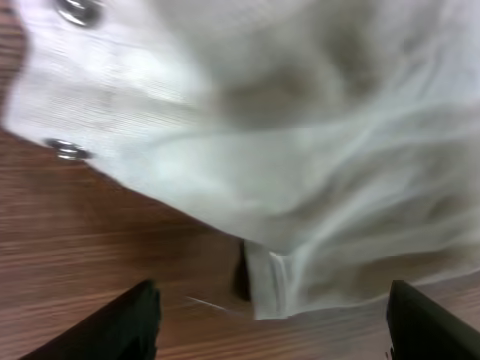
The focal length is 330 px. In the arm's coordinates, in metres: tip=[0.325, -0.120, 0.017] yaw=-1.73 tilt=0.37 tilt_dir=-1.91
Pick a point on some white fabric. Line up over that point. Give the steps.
White fabric: pixel (239, 131)
Where the gripper would land: (242, 228)
Error right in the image ≈ -0.001 m
Error up in the image ≈ 0.041 m
Image right, in the arm's axes = (cos(yaw), sin(yaw)) = (cos(-1.73), sin(-1.73)) = (-0.159, -0.987)
Image up, in the arm's axes = (-sin(yaw), cos(yaw)) = (0.987, -0.159)
Move = error right × image right + error up × image up = -0.001 × (-0.159, -0.987) + 0.041 × (0.987, -0.159) = (0.041, -0.006) m
Target = tip + move = (0.325, -0.120) + (0.041, -0.006) = (0.366, -0.126) m
Length of the move = √(0.041² + (-0.006)²) = 0.041 m
Lined up before moving (within 0.02 m)? 0.041 ≥ 0.02, so no
